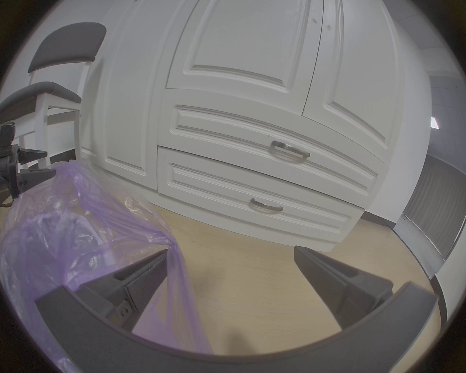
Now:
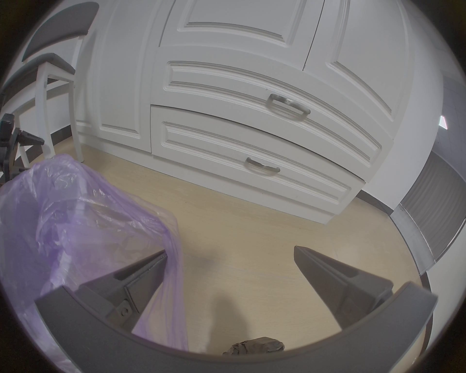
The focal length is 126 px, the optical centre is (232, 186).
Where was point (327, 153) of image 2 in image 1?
[326, 189]
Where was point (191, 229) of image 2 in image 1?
[199, 269]
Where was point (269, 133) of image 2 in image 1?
[272, 176]
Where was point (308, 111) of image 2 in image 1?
[308, 154]
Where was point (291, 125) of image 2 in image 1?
[292, 167]
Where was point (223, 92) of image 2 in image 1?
[228, 138]
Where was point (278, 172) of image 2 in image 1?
[281, 211]
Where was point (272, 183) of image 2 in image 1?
[275, 220]
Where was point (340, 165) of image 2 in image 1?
[339, 198]
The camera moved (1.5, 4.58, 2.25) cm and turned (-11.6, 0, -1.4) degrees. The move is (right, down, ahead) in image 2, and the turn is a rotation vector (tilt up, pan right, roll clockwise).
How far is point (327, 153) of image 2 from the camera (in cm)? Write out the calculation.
Match in image 1: (326, 189)
Lens distortion: too large to triangulate
Depth by eye ≈ 30.7 cm
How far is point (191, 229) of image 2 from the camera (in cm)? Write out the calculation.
Match in image 1: (199, 269)
Lens distortion: too large to triangulate
Depth by eye ≈ 33.3 cm
